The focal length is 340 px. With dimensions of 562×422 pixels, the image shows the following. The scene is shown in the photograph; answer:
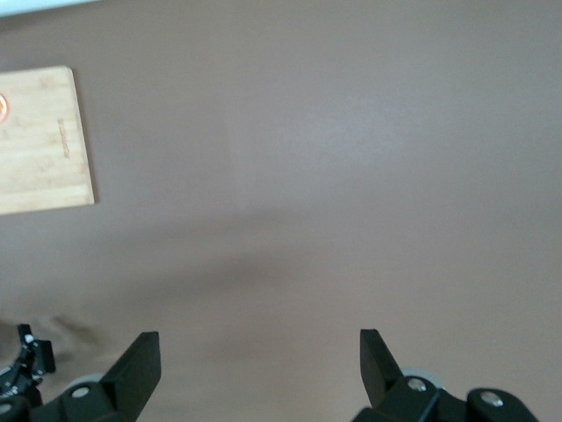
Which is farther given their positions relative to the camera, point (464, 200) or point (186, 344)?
point (186, 344)

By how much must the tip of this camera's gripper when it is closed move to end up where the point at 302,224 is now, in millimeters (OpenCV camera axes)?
(45, -38, 449)

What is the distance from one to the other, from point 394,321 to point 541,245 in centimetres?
29.3

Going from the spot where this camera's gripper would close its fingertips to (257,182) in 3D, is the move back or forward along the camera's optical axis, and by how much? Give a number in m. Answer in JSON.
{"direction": "forward", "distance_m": 0.443}

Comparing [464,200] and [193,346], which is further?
[193,346]

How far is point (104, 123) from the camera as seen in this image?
0.60 m

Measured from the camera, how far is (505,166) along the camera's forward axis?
0.59m

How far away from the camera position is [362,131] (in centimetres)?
59.1

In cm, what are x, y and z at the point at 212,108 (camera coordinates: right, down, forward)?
(-12.5, -18.2, 59.5)

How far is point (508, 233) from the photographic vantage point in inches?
23.69

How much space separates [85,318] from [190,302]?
0.21 metres

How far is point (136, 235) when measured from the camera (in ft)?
2.05

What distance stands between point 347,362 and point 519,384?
1.064 feet

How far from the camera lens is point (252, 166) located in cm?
60.4

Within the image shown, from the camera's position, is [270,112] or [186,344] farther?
[186,344]

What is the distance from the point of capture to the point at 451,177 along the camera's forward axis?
0.59 m

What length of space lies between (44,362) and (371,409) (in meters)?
0.69

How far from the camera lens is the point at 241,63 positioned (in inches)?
23.00

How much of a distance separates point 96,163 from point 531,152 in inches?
30.35

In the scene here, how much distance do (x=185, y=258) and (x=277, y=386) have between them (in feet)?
0.99

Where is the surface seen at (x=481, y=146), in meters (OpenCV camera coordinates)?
(0.345, -0.115, 0.586)

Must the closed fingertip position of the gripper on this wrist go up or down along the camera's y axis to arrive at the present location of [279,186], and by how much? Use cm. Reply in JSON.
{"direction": "up", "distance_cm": 10.5}

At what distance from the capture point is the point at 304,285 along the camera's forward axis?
62.5 cm

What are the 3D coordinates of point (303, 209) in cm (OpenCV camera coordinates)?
(3.6, -0.5, 61.0)

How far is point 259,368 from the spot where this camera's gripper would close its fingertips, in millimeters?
540
